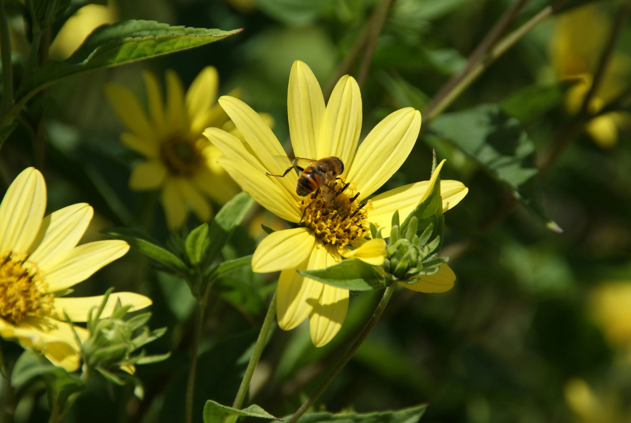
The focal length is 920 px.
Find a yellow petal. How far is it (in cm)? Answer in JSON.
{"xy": [305, 110], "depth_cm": 22.3}
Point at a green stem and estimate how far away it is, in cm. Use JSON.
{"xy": [485, 65], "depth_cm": 26.1}
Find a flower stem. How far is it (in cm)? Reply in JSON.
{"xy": [256, 354], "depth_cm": 19.5}
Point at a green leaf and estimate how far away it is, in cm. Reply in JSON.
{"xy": [119, 50], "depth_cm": 20.4}
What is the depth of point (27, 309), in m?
0.20
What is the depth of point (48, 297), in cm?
20.7
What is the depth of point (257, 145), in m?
0.22
